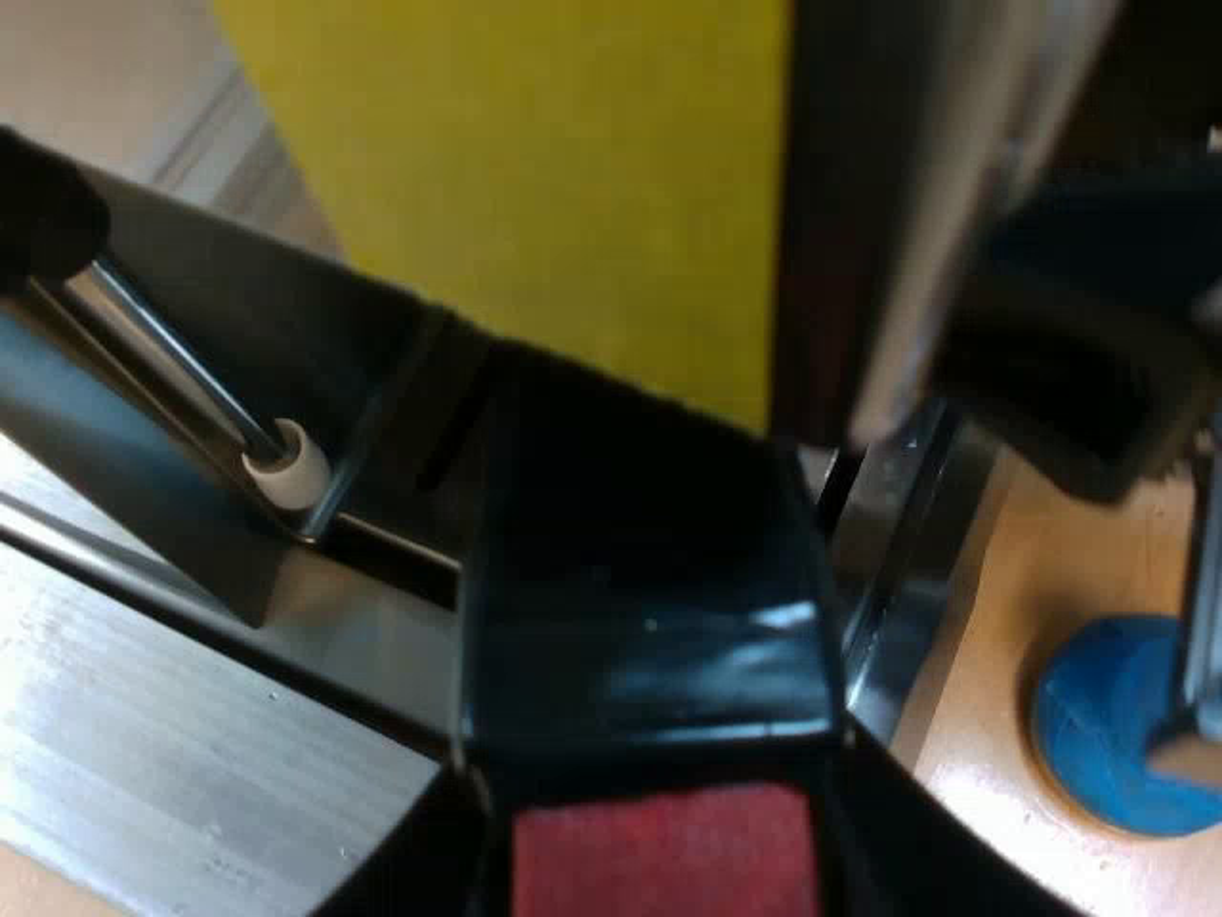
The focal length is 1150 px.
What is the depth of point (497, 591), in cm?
8.4
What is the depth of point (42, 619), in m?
0.252
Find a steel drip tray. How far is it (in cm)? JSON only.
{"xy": [172, 726], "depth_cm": 24.1}
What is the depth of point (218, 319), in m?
0.204
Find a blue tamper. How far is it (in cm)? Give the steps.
Position in the image: (1117, 726)
Endpoints: (1094, 622), (1146, 834)
Size in pixels = √((1146 − 1094)² + (834 − 622)²) = 218 px
True size ≈ 4.8 cm
Depth = focal length × true size / size in pixels = 1150 × 4.8 / 218 = 25.3 cm
